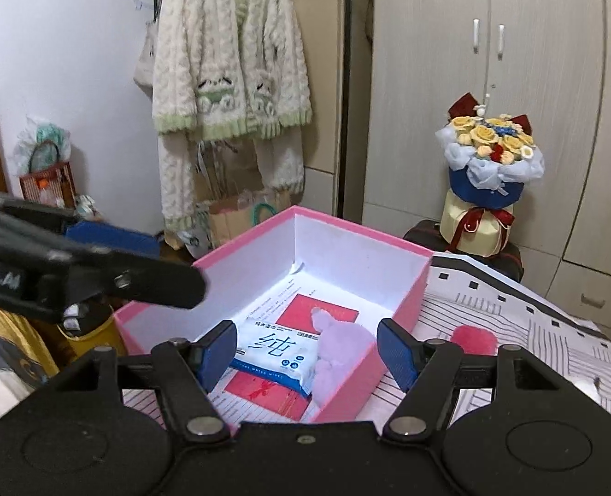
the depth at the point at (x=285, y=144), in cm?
127.5 cm
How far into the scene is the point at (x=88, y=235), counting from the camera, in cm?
16.3 cm
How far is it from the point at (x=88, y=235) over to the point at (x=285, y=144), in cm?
117.9 cm
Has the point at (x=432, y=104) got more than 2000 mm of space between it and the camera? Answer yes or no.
no
